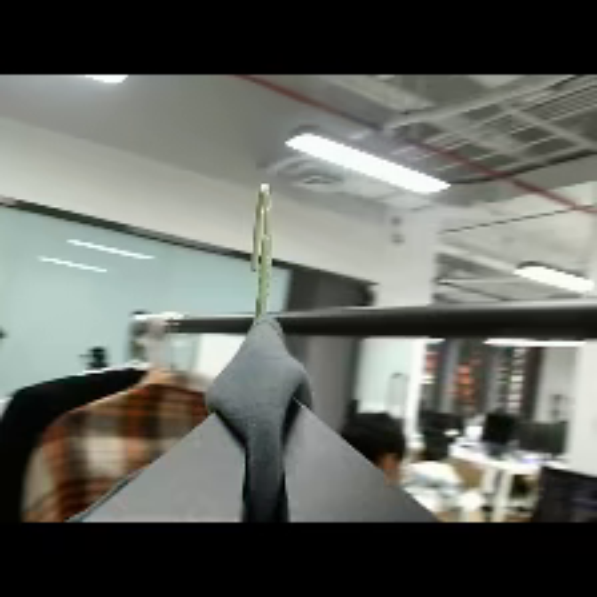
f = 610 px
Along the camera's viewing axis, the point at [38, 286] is 2.9 m out.
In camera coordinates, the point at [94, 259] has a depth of 3.1 m.
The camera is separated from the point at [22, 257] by 2.9 m.
